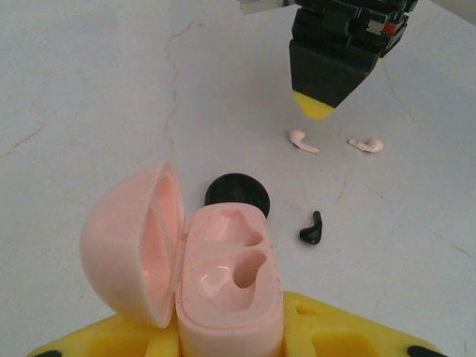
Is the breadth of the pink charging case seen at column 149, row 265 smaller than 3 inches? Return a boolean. True
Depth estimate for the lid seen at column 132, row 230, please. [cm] The lid seen at column 132, row 230 sits about 6.5 centimeters away.
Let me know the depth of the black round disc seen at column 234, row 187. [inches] I'd estimate 10.9 inches.
